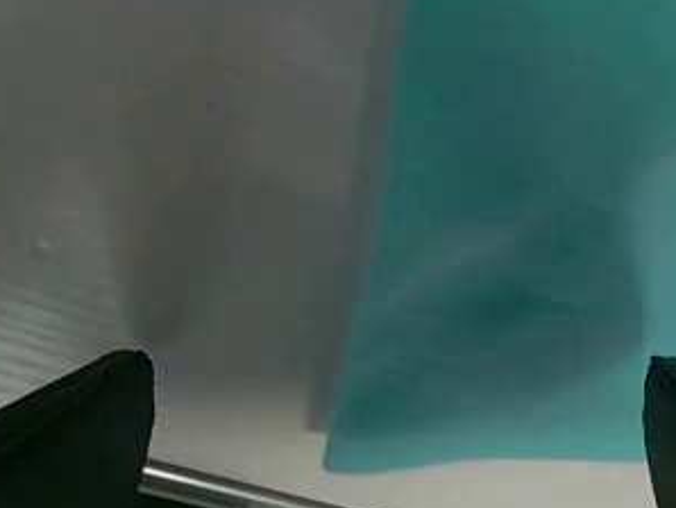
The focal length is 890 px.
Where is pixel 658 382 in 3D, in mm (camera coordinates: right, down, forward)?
(50, 20, 135)

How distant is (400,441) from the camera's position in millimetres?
178

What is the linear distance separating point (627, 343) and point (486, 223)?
0.135ft

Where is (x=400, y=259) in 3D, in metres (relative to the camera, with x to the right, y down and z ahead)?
(0.010, 0.001, 0.136)

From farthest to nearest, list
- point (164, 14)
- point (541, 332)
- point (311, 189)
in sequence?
1. point (541, 332)
2. point (311, 189)
3. point (164, 14)

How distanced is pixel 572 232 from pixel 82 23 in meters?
0.073

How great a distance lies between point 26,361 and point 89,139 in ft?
0.180

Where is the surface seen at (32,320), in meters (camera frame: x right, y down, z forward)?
(-0.049, 0.011, 0.149)

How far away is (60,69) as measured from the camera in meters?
0.111

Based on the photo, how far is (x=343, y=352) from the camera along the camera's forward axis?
15.5cm

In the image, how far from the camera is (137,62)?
0.110m

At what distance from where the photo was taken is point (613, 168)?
0.121 m

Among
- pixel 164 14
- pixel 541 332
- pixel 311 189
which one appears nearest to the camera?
pixel 164 14

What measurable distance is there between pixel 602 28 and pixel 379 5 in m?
0.027

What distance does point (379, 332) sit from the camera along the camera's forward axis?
15.0cm

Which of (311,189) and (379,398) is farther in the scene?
(379,398)

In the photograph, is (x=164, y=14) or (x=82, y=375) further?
(x=82, y=375)

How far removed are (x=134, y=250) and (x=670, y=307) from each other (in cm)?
8.6

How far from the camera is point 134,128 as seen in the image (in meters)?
0.118

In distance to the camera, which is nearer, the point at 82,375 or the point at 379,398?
the point at 82,375

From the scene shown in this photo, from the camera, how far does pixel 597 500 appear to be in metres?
0.198

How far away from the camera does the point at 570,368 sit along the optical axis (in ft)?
0.518
